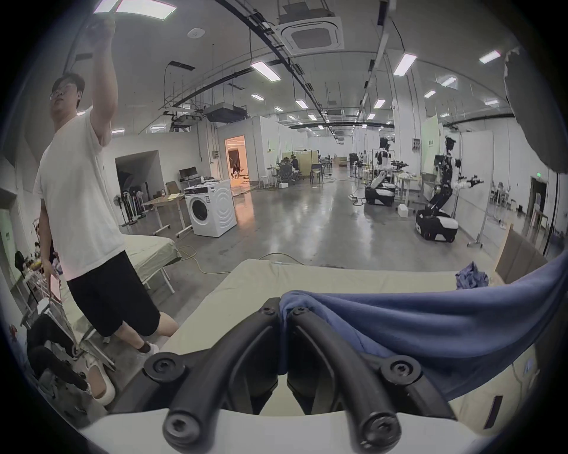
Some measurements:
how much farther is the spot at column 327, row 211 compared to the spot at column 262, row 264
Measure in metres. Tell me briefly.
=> I'd say 2.33 meters.
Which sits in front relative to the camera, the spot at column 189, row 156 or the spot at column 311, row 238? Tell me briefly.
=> The spot at column 311, row 238 is nearer.
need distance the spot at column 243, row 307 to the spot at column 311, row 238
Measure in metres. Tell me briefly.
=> About 1.77 meters, straight-line.
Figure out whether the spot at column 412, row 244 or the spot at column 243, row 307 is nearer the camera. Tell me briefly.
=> The spot at column 243, row 307 is the nearer one.
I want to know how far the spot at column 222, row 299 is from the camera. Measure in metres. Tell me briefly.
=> Close to 0.79 meters.
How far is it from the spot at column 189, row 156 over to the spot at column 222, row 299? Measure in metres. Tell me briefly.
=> Just about 7.70 meters.
